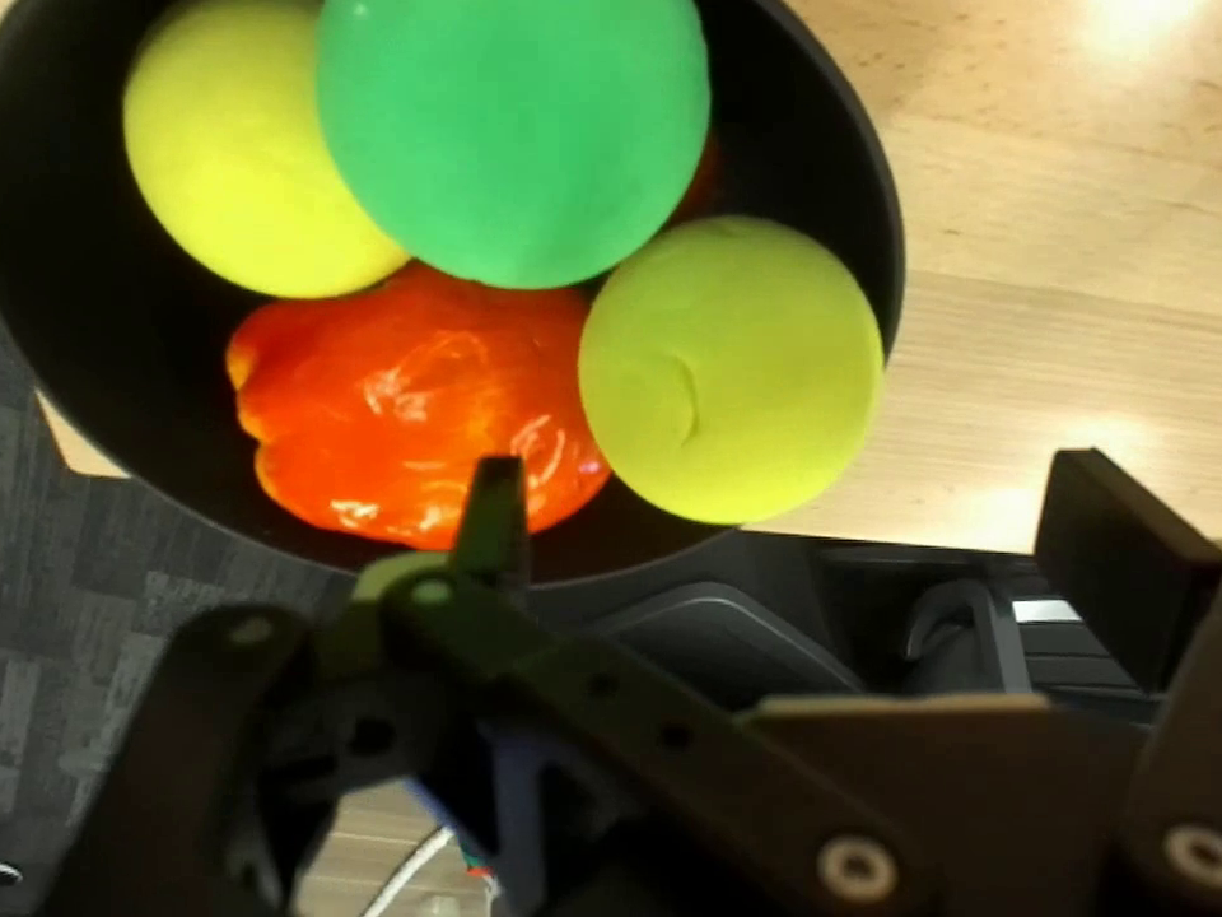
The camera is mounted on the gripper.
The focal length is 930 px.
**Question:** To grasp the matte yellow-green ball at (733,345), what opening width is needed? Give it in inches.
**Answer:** around 2.3 in

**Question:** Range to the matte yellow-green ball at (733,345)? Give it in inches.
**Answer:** around 6.6 in

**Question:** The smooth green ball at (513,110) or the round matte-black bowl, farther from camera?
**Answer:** the round matte-black bowl

